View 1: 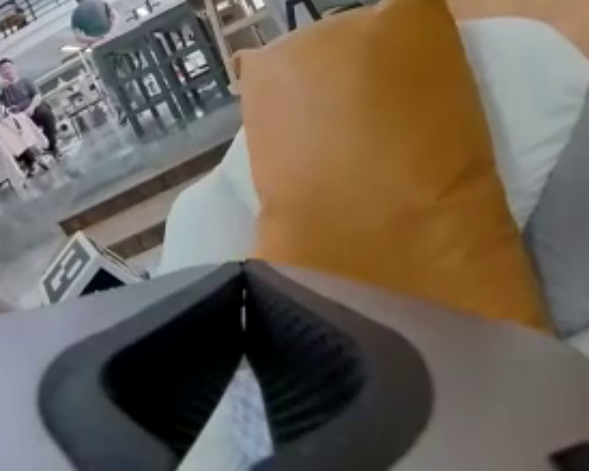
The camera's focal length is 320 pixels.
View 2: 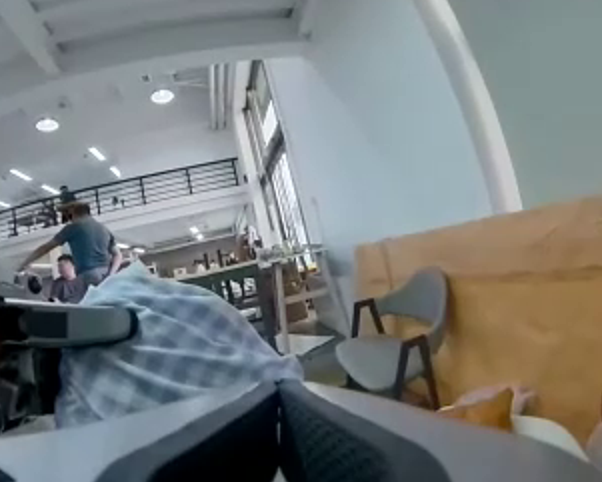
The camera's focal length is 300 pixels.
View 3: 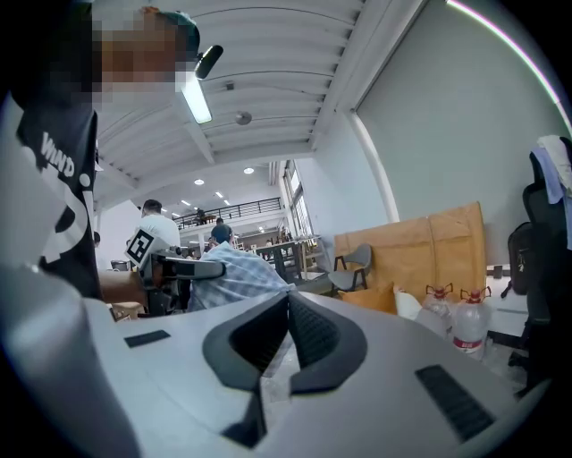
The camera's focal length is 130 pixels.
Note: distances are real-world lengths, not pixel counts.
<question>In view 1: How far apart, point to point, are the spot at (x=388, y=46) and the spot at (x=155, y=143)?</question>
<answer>Taking depth into account, the spot at (x=388, y=46) and the spot at (x=155, y=143) are 1.917 metres apart.</answer>
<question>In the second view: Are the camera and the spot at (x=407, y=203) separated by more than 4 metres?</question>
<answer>no</answer>
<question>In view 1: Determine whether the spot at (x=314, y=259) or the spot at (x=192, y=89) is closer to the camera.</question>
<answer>Of the spot at (x=314, y=259) and the spot at (x=192, y=89), the shallower in depth is the spot at (x=314, y=259).</answer>
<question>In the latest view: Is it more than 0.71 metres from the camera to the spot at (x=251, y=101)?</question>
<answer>yes</answer>
